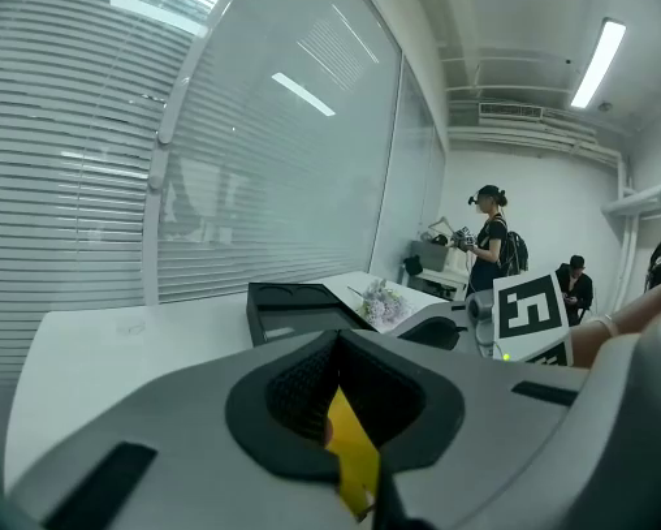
Input: Give me the range from the camera to point [250, 330].
Output: around 39.4 cm
Input: Depth of point [406, 246] from the viewer?
Output: around 172.1 cm
Input: Estimate, in the real 3D scene, the distance from point [225, 301] to point [266, 153].
Output: around 42.8 cm
Input: Tell me the distance between point [406, 246] and point [379, 136].
Output: around 106.7 cm
Input: I'd like to know the distance between point [225, 104] and point [250, 330].
Output: around 53.8 cm
Input: Work out which of point [297, 281] and point [266, 153] is closer to the camera.
Output: point [266, 153]
